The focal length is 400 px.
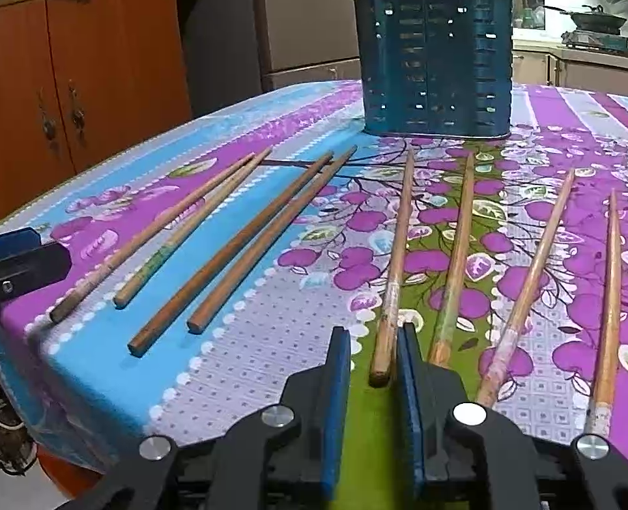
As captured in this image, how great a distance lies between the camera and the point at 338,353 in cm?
10.5

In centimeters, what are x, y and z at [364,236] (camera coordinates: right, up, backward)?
(2.6, 1.0, -20.8)

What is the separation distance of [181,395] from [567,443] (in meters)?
0.12

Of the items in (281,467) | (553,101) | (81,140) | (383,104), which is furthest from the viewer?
(81,140)

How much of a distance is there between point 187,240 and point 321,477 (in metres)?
0.19

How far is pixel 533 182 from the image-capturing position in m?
0.24

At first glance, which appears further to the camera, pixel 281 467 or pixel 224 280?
pixel 224 280

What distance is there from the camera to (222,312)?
0.17m

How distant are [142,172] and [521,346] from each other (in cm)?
39.1

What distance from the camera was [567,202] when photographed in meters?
0.21

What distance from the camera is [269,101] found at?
2.218 ft

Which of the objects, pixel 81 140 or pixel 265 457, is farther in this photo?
pixel 81 140

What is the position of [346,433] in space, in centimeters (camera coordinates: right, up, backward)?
(0.8, -5.3, -11.0)

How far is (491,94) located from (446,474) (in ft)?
1.11

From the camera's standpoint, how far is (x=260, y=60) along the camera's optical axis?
3.250 ft

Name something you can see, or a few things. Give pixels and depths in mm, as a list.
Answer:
- dark blue slotted utensil holder (438,64): 315 mm
- orange cabinet (47,100): 710 mm

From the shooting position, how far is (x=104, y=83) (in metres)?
0.83

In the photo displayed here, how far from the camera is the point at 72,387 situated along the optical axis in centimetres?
14.3
